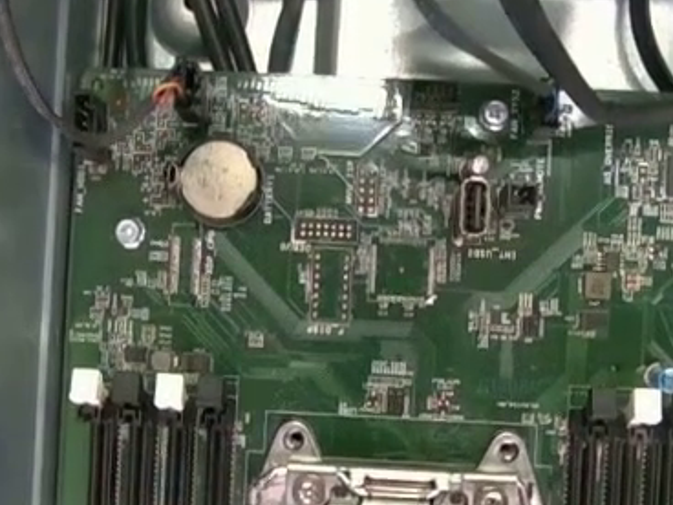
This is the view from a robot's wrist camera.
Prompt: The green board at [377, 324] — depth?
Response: Roughly 18.9 cm from the viewpoint.

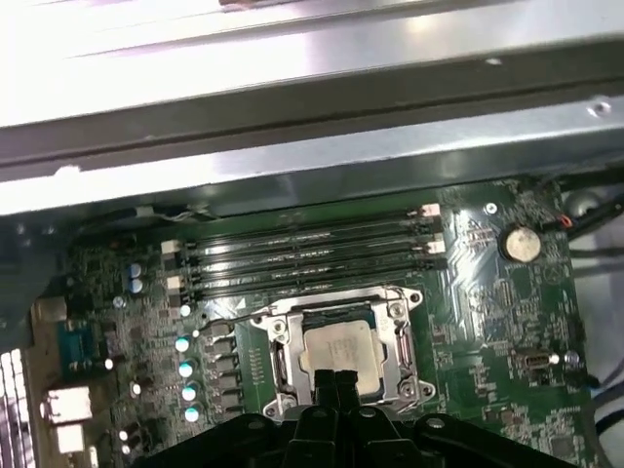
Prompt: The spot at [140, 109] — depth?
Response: Roughly 8.2 cm from the viewpoint.

